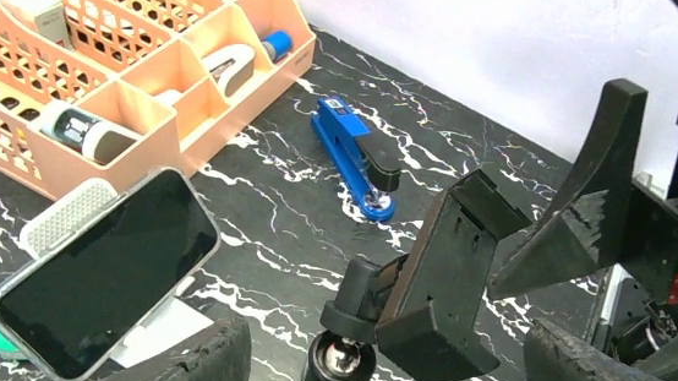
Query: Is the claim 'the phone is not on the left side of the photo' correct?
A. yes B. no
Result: B. no
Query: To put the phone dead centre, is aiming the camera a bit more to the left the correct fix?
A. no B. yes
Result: B. yes
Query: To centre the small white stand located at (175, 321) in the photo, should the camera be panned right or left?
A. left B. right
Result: A. left
